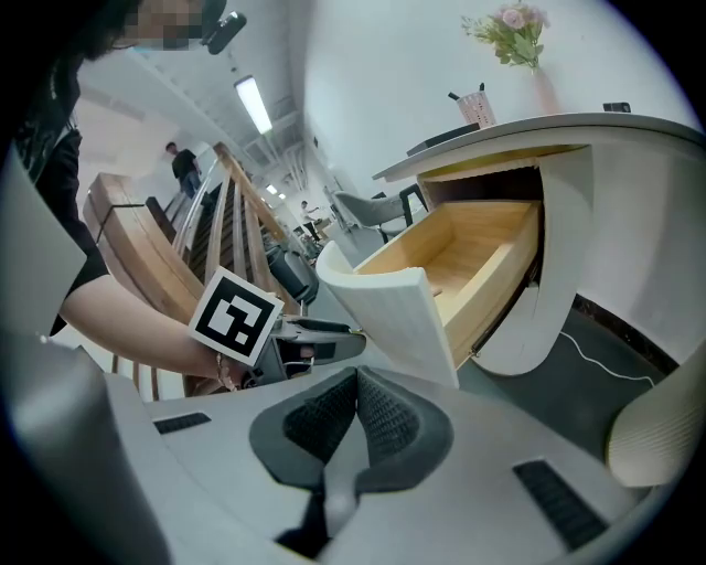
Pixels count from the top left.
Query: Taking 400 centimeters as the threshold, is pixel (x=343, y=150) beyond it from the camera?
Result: no
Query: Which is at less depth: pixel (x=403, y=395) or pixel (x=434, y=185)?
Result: Pixel (x=403, y=395) is closer.
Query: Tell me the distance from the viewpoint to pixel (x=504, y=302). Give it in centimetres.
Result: It's roughly 18.7 centimeters from the lens.
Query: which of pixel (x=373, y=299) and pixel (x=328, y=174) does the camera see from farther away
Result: Pixel (x=328, y=174), it's more distant.
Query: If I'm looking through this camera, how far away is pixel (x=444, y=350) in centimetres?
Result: Estimated at 12.8 centimeters.
